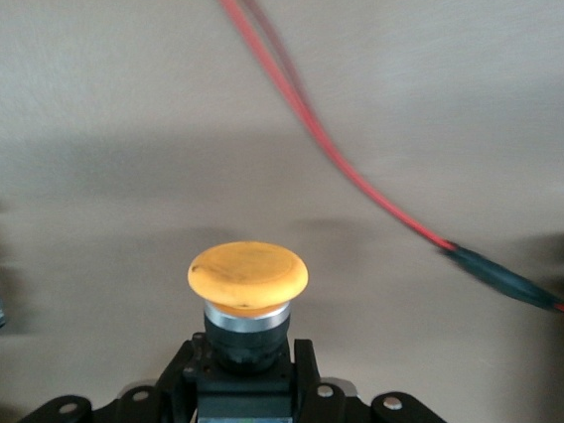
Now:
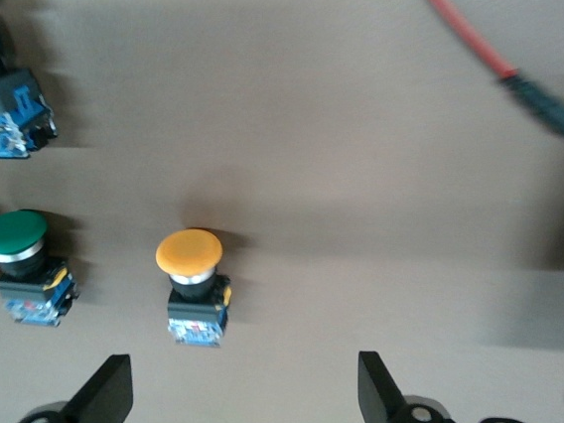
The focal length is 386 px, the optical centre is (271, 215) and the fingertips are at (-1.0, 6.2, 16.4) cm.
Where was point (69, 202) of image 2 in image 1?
[13, 390]
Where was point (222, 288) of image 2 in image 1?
out of view
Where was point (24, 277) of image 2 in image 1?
out of view
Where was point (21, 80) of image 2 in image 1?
out of view
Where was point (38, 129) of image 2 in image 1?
out of view
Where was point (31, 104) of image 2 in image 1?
out of view
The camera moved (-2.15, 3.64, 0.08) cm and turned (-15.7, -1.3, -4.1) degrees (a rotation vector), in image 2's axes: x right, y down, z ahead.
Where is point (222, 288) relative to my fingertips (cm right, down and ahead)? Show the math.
In image 1: out of view, so can't triangulate
Depth by eye ≈ 25.2 cm
Right of the camera = (x - centre x) · depth / focal length = (222 - 271) · 25.2 / 386 = -3.2 cm
Down from the camera = (y - centre y) · depth / focal length = (288 - 215) · 25.2 / 386 = 4.8 cm
Offset = (right, down, depth) - fingertips = (-3.2, 4.8, 25.2) - (-1.0, 6.2, 16.4) = (-2.2, -1.4, 8.8) cm
If I closed now, would that point be between the fingertips? no
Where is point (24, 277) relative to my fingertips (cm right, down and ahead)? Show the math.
In image 1: out of view, so can't triangulate
Depth by eye ≈ 24.7 cm
Right of the camera ≈ -16.0 cm
Down from the camera ≈ 4.0 cm
Offset = (right, down, depth) - fingertips = (-16.0, 4.0, 24.7) - (-1.0, 6.2, 16.4) = (-15.0, -2.2, 8.3) cm
If I closed now, would that point be between the fingertips? no
